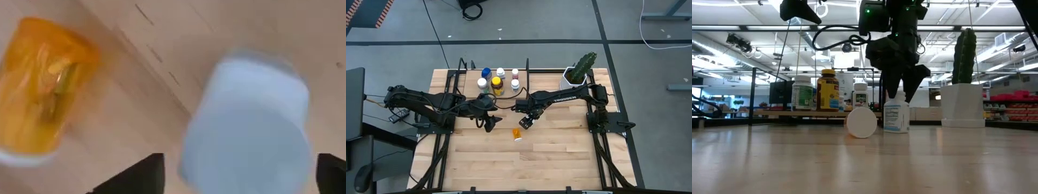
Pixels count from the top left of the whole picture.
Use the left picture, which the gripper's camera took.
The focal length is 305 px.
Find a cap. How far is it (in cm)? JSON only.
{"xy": [244, 153], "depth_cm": 9.3}
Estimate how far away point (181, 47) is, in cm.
16.7
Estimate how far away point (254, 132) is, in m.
0.092
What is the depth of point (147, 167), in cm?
9.1
